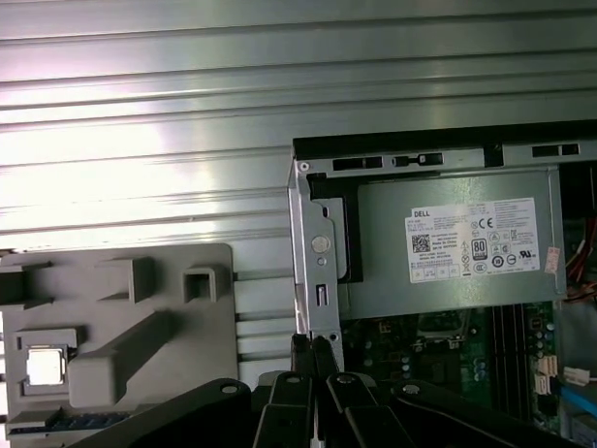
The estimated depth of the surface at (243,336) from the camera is 14.6 in.
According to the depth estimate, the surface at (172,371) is 14.3 in from the camera.
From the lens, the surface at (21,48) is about 14.4 in away.
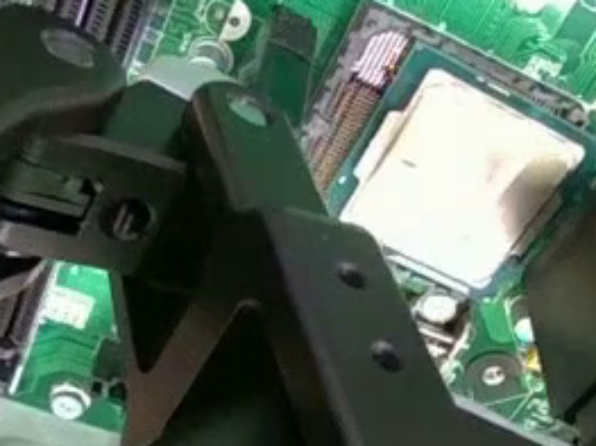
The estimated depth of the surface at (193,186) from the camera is 4.3 in.
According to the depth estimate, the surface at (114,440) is 8.2 in from the camera.
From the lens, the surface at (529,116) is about 5.7 in away.
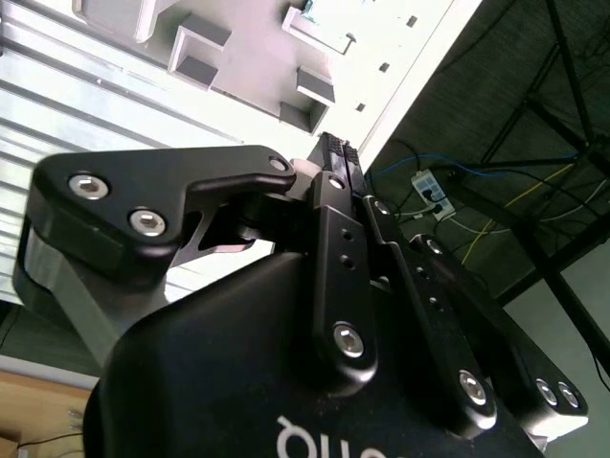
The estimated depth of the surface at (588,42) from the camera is 42.7 in.
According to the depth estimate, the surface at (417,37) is 12.2 in from the camera.
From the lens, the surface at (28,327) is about 63.4 in away.
